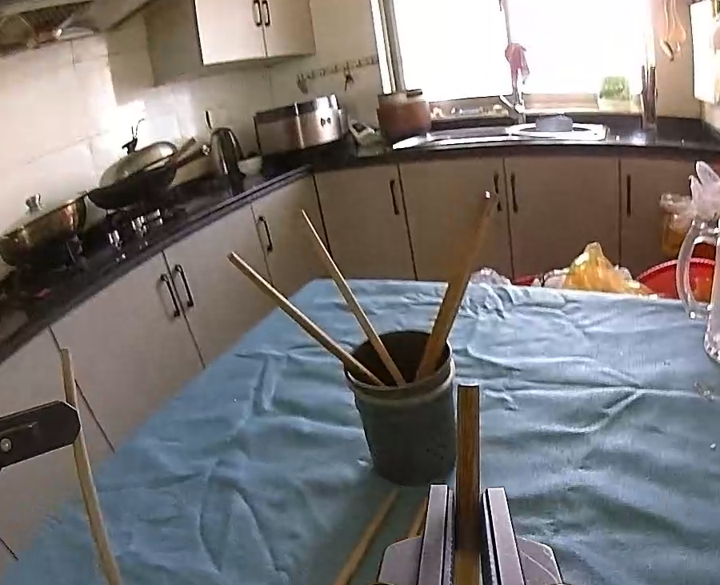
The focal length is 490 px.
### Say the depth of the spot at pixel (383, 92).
About 213.3 cm

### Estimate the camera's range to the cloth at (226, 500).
About 39.7 cm

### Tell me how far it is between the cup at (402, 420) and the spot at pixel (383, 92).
About 205.7 cm

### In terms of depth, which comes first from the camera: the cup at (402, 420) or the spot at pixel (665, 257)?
The cup at (402, 420)

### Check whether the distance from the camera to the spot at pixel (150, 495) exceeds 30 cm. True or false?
True

